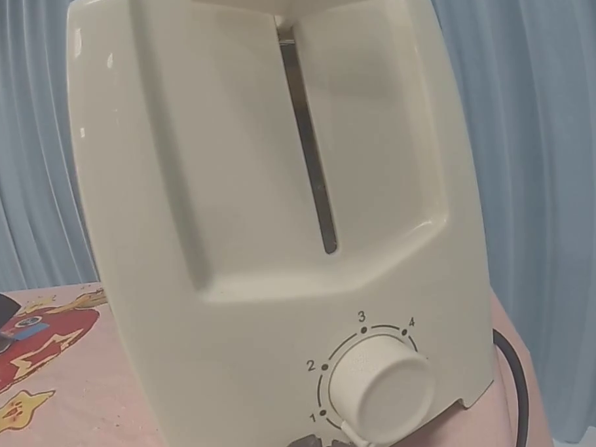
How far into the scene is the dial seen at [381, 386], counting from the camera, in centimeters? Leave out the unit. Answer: 8.9
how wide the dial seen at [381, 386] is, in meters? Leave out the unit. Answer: 0.030
